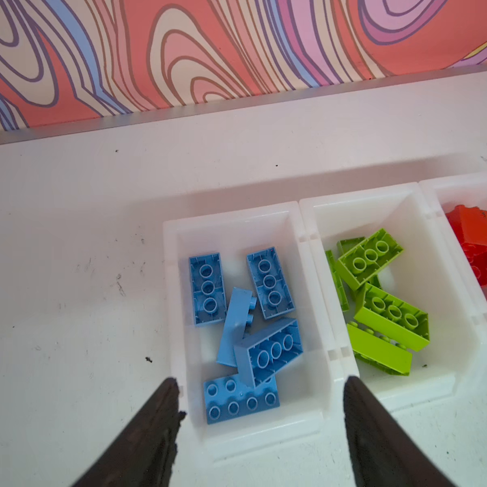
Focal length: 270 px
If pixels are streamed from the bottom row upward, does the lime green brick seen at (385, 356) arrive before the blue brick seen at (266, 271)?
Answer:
Yes.
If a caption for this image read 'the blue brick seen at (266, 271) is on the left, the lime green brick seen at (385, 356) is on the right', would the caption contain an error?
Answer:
No.
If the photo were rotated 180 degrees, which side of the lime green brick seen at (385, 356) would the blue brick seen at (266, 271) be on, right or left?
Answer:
Right.
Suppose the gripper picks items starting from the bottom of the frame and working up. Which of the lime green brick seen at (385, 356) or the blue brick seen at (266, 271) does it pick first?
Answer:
The lime green brick.
